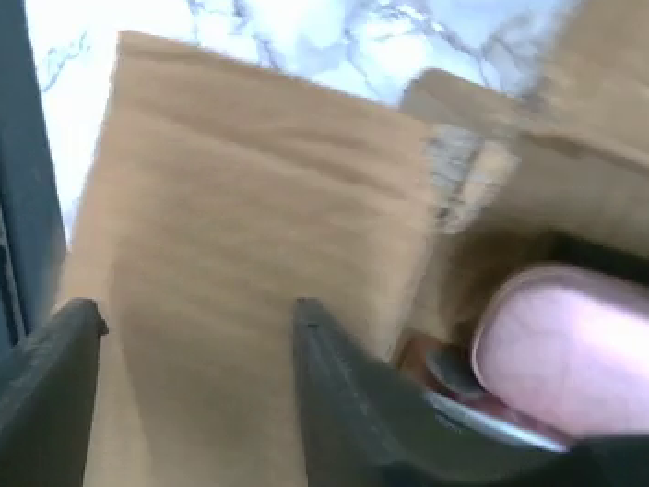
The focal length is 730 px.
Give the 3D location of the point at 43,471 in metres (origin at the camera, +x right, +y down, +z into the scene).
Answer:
(-0.040, 0.032, 0.099)

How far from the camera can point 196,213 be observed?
0.514 ft

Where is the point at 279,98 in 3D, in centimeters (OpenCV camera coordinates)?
(-0.9, -3.0, 14.9)

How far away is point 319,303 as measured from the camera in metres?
0.152

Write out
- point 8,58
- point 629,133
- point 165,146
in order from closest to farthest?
point 629,133, point 165,146, point 8,58

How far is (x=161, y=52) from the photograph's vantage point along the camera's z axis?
15.1 centimetres

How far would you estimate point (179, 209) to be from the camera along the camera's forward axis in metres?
0.157

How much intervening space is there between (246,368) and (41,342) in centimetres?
5.7

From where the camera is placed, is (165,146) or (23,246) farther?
(23,246)

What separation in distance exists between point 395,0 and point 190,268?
0.211 meters

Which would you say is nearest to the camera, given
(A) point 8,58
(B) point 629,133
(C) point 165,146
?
(B) point 629,133

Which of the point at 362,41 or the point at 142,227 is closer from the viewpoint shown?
the point at 142,227

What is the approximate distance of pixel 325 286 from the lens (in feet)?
0.510

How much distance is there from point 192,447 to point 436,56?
224mm

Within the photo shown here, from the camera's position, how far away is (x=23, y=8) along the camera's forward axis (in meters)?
0.325

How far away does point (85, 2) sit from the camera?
0.325m

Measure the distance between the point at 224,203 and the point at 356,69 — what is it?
0.628 feet

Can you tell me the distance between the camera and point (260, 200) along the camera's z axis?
0.154 m

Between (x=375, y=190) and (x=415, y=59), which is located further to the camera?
(x=415, y=59)

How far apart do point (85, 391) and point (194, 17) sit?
236 mm

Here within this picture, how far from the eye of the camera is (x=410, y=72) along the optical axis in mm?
330

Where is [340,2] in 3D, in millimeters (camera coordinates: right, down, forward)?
(7, -108, 326)

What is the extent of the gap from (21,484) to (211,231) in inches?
3.05
